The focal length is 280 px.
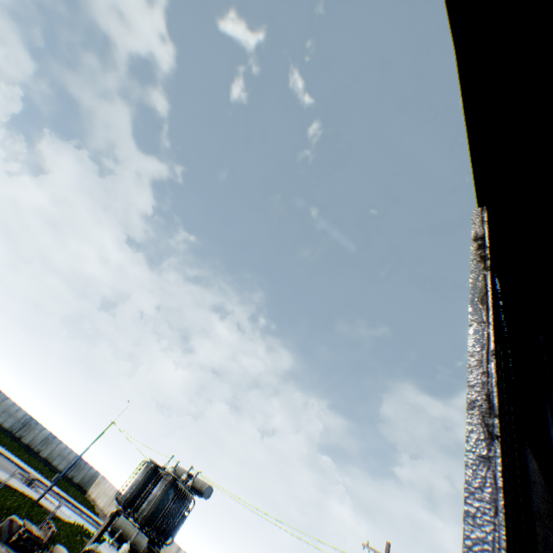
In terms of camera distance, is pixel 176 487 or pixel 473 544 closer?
pixel 473 544

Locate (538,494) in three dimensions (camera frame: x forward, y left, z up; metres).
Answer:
(6.36, -6.04, -5.02)

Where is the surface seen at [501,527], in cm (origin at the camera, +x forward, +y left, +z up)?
(171, -139, -155)

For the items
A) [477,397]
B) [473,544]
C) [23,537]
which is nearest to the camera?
[473,544]

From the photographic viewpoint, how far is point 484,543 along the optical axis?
169 cm

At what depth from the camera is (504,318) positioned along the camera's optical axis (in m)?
6.08

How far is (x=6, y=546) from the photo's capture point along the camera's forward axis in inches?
565

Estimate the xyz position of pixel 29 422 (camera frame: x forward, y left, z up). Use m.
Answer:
(42.62, 38.03, -22.44)

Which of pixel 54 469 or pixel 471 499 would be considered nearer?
pixel 471 499

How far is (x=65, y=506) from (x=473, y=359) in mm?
46328

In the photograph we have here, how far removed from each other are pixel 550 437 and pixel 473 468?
7.10 m

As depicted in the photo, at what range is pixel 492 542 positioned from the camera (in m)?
1.68

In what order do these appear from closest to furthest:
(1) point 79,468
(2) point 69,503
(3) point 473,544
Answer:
(3) point 473,544
(2) point 69,503
(1) point 79,468

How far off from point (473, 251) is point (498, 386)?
188cm

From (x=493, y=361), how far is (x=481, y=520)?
1.34m

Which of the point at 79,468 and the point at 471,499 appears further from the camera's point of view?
the point at 79,468

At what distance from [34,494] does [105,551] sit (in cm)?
2329

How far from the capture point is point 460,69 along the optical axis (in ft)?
14.0

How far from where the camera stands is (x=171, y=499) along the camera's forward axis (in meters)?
16.5

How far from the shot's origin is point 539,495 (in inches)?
250

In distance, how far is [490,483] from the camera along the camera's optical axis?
190 cm

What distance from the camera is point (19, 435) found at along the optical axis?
136 ft

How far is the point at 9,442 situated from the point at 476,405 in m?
55.0
